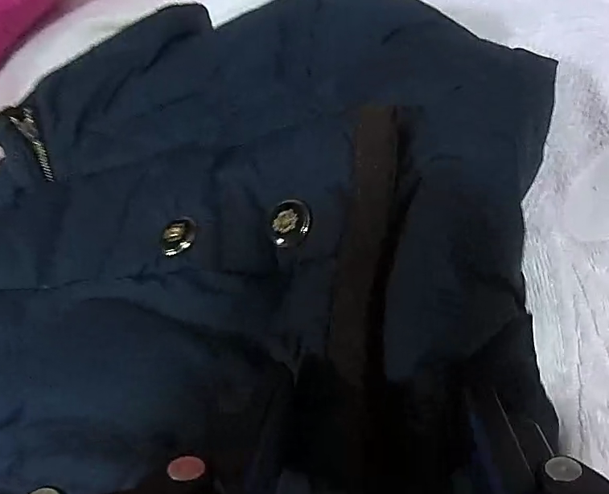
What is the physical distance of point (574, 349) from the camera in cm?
14.0

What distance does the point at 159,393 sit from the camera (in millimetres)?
135

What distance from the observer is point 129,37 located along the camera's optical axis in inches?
11.58

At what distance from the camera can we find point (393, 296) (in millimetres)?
121

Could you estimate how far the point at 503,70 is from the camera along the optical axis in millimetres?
157

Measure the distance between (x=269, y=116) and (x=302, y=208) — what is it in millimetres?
74

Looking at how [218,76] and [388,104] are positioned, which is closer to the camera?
[388,104]

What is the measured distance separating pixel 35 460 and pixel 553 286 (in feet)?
0.61

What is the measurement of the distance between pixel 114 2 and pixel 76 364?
1.693 ft

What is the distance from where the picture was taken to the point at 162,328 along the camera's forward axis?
147 mm

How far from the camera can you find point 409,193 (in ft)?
0.44

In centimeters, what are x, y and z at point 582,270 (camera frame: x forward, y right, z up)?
(15.3, 9.6, -0.8)

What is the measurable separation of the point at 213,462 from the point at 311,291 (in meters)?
0.06

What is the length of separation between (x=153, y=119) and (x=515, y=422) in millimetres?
231

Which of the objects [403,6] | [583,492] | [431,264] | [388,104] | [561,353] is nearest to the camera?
[583,492]

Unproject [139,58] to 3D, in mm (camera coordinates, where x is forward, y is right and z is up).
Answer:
(282, -105, 116)

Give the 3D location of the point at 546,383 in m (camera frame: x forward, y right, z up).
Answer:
(0.138, 0.075, -0.043)

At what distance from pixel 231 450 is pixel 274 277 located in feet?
0.21

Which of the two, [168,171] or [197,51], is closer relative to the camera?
[168,171]

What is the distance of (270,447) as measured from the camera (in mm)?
90

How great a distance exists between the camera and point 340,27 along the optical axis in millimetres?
205

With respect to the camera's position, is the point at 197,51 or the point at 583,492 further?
the point at 197,51

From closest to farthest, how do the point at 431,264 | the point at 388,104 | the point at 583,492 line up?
the point at 583,492 → the point at 431,264 → the point at 388,104
